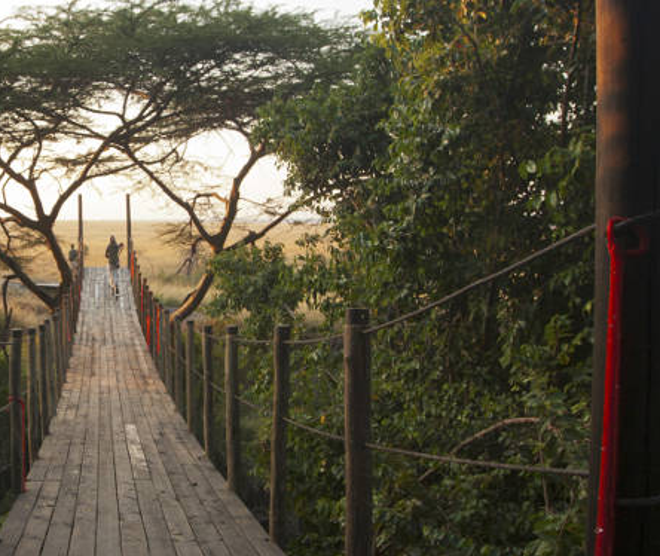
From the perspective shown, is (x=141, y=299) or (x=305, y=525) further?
(x=141, y=299)

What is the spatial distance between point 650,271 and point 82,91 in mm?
16147

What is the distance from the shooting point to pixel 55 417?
31.9 ft

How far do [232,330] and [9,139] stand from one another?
1306 centimetres

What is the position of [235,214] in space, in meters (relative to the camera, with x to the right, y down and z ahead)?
(-1.91, -1.27, 19.21)

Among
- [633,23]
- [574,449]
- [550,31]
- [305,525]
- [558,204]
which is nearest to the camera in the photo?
[633,23]

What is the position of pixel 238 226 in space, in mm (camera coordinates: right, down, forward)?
(-1891, -1051, 19660)

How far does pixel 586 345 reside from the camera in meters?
5.63

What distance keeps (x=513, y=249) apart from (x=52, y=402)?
5992 millimetres

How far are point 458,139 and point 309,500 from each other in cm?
321

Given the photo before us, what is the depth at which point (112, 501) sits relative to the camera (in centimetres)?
545

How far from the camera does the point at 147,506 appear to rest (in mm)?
5337

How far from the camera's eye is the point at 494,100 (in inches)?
248

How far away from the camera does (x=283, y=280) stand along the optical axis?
9.74 m

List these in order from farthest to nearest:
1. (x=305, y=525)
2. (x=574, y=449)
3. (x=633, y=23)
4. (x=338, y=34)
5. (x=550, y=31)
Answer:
(x=338, y=34) → (x=305, y=525) → (x=550, y=31) → (x=574, y=449) → (x=633, y=23)

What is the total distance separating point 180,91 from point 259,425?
31.2 ft

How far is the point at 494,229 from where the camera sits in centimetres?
621

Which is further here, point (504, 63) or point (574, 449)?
point (504, 63)

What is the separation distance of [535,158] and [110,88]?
12230mm

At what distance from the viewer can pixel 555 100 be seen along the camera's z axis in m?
6.34

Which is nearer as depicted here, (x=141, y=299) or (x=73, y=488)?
(x=73, y=488)

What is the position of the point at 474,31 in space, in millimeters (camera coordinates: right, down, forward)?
(900, -1568, 6340)

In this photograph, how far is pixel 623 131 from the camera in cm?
168
